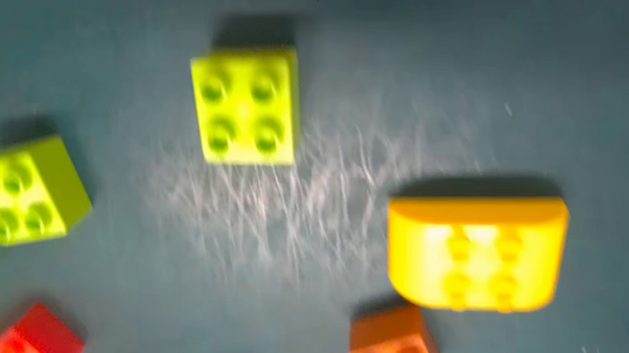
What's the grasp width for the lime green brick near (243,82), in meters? 0.033 m
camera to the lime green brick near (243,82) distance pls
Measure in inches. 5.5 in
